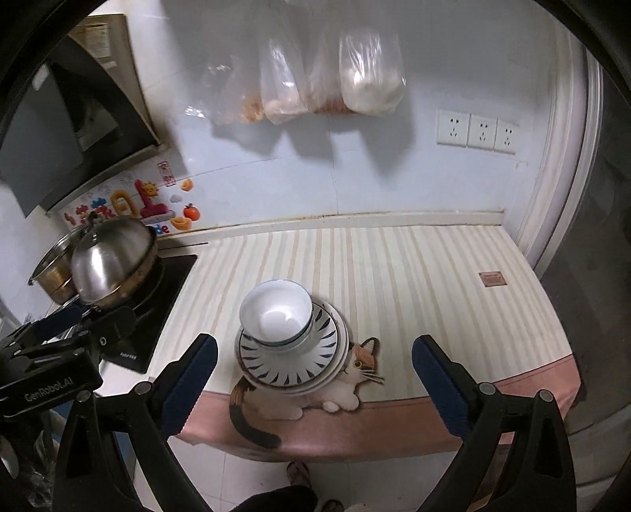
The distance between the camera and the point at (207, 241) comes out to 0.711 m.
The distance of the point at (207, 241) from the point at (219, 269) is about 0.153 m.
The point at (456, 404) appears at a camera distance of 0.066 m.
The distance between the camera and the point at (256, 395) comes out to 0.370 m.
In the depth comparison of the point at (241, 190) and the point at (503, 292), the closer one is the point at (503, 292).
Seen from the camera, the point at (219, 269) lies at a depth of 0.616 m.
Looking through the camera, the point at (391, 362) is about 0.386 m away.
